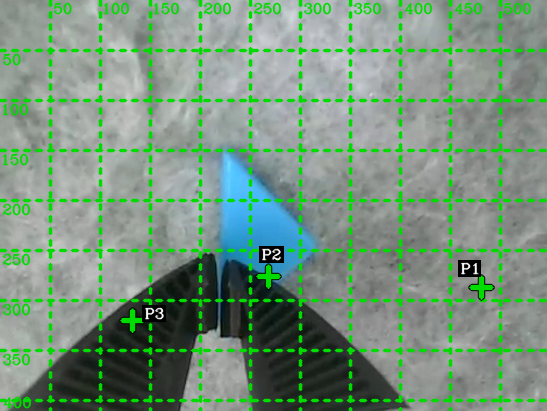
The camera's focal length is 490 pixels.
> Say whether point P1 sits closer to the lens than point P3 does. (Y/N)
N
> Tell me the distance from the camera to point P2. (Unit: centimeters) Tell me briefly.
Approximately 12.7 cm.
